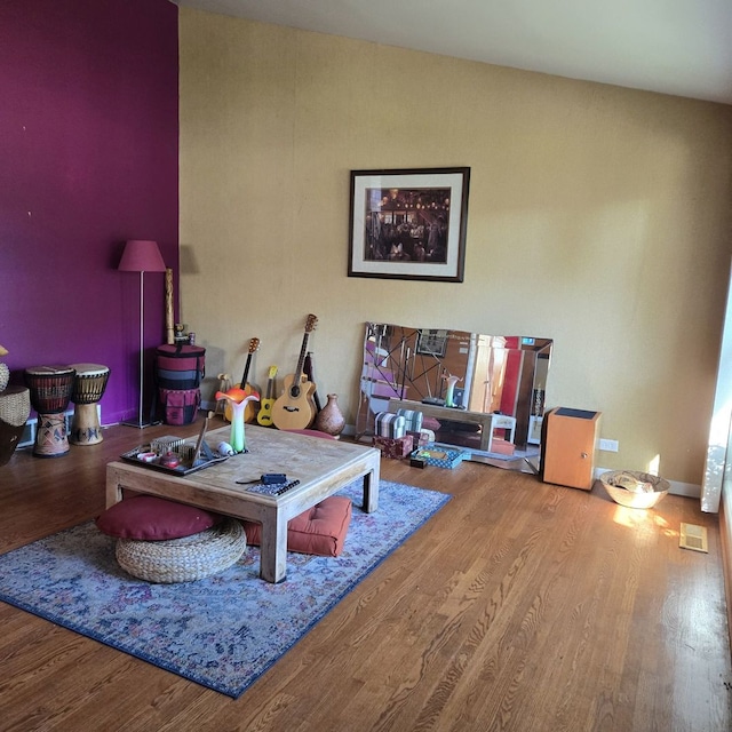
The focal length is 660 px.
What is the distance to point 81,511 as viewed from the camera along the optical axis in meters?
3.36

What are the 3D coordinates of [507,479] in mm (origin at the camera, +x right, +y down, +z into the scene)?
(900, 725, 4199)

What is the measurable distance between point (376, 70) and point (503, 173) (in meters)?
1.22

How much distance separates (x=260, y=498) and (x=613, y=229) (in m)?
2.84

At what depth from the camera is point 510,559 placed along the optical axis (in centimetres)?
303

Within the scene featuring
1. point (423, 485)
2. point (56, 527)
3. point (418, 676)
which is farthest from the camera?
point (423, 485)

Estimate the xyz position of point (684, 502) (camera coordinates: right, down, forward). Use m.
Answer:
(1.91, 0.82, 3.95)

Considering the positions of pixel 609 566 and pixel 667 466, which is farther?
pixel 667 466

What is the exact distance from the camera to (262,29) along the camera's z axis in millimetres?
5078

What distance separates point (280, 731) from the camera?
6.18 ft

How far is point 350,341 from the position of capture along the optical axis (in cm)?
509

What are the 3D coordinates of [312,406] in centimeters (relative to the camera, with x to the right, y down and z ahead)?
(-41, 31, 510)

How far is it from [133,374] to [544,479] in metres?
3.28

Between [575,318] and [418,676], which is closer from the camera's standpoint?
[418,676]

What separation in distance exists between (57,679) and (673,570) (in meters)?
2.55

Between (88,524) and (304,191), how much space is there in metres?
3.00

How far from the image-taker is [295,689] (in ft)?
6.79

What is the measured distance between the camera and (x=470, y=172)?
4.52 meters

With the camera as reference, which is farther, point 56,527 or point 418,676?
point 56,527

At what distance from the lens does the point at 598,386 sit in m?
4.28

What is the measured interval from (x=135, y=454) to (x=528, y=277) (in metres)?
2.75

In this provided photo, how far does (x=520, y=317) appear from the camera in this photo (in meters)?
4.48

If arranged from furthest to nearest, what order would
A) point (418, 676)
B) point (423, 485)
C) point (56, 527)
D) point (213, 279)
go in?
point (213, 279), point (423, 485), point (56, 527), point (418, 676)
